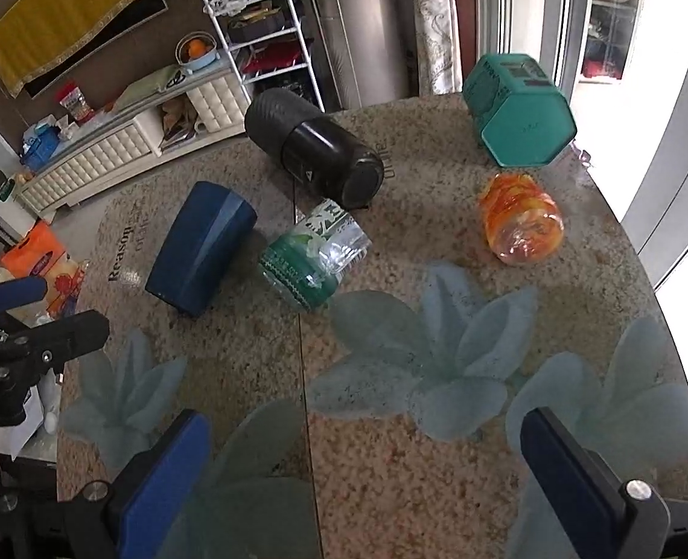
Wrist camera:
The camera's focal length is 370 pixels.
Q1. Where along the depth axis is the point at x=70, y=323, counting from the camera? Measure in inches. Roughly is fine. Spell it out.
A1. Five inches

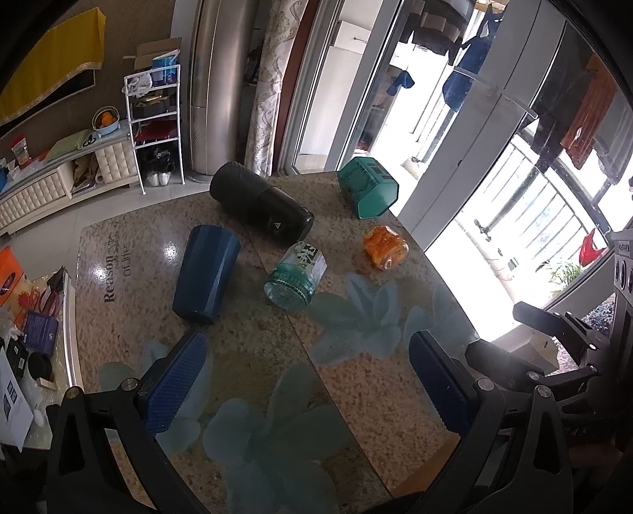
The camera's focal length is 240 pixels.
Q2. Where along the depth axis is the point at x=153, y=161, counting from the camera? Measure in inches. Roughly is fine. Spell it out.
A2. Fifty inches

